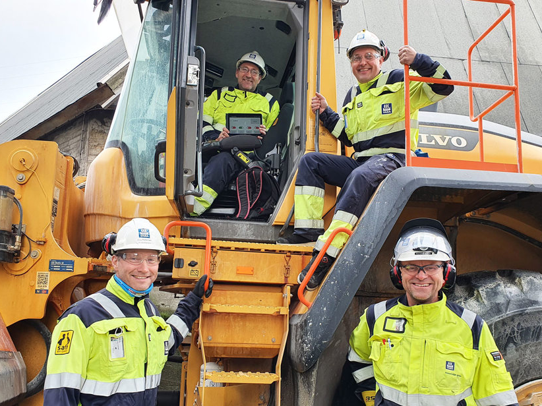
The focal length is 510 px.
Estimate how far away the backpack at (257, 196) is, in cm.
326.4
